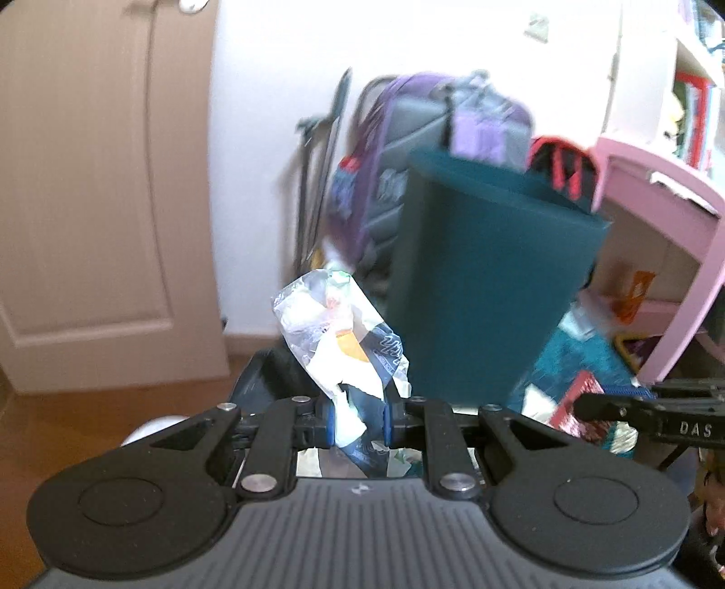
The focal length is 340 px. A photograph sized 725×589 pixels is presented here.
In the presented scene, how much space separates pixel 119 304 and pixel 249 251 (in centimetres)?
35.7

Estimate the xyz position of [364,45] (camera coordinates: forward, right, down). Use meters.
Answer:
(0.557, 0.012, -0.533)

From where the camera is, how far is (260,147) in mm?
665

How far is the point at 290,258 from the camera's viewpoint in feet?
2.737

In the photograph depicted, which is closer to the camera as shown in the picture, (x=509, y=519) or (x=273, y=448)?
(x=509, y=519)

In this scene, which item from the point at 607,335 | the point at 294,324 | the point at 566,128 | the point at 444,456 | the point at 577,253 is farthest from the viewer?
the point at 607,335

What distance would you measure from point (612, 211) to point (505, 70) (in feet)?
1.897

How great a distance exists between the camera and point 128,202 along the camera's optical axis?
0.552 meters

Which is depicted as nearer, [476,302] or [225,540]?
[225,540]

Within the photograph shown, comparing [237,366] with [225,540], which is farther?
[237,366]

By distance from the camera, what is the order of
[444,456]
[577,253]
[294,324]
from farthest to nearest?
[577,253], [294,324], [444,456]

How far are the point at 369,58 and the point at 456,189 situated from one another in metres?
0.521

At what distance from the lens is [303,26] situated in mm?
515

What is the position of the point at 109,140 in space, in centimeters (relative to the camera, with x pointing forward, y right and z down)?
(46.2, -47.6, -31.1)

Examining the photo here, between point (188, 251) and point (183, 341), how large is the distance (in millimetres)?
260

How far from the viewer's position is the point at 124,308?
2.229 feet

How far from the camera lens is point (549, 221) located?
0.857ft

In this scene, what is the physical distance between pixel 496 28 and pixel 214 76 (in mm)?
633

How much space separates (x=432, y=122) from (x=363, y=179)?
0.522 feet

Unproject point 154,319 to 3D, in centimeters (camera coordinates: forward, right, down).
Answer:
(73.2, -50.6, 4.1)

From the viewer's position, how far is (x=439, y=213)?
28.7cm

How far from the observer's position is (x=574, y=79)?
59.9 centimetres

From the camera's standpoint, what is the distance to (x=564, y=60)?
57.0cm
